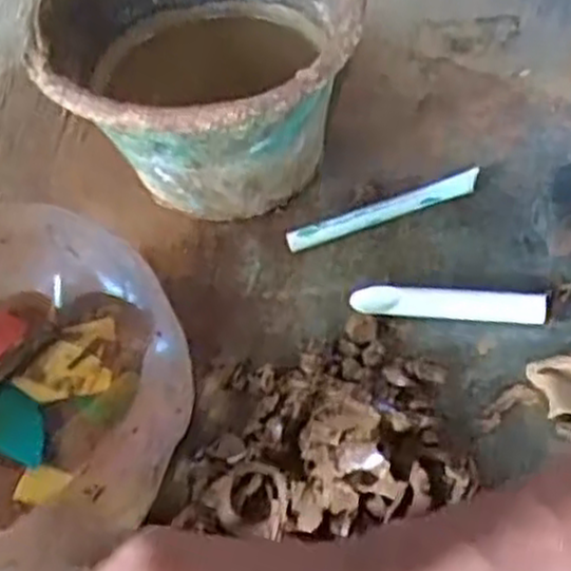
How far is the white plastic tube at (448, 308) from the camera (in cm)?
63.5
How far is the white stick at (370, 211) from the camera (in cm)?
70.3
